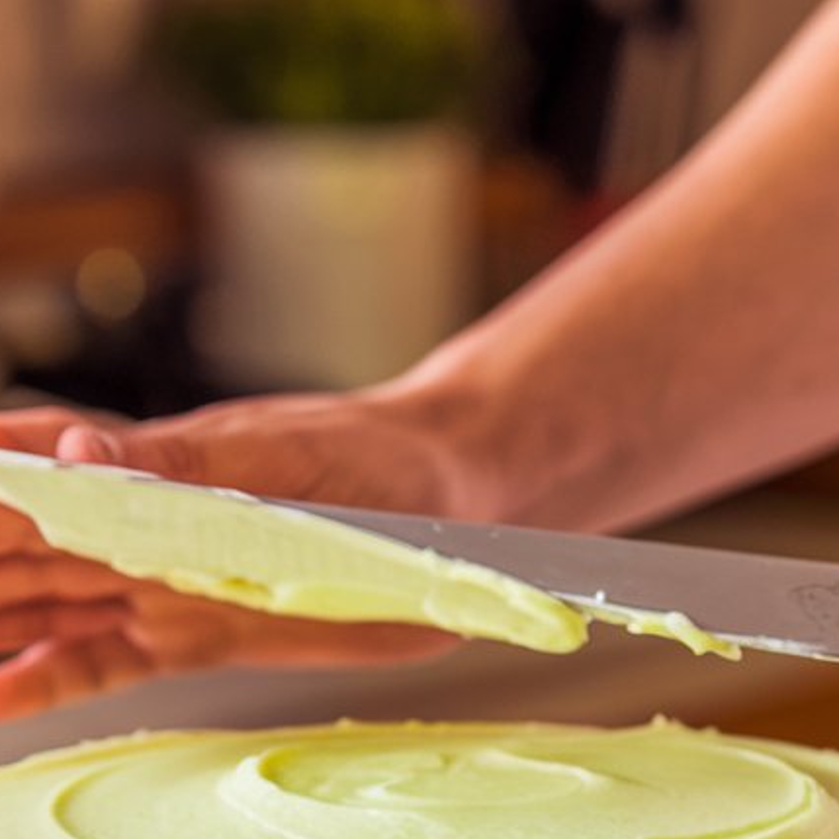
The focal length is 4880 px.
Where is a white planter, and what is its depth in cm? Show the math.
Pixel: (333, 253)
Opposite edges: (200, 327), (474, 173)
Apparent size = sqrt((474 - 200)**2 + (327 - 173)**2) = 314 px
Actual size ~ 15.5 cm
Depth = focal length * actual size / apparent size = 4880 * 15.5 / 314 = 240.9 cm
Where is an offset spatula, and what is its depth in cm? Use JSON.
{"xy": [624, 574], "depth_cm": 87.8}
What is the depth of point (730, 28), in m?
2.775
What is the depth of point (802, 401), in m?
1.162
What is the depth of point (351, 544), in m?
0.869
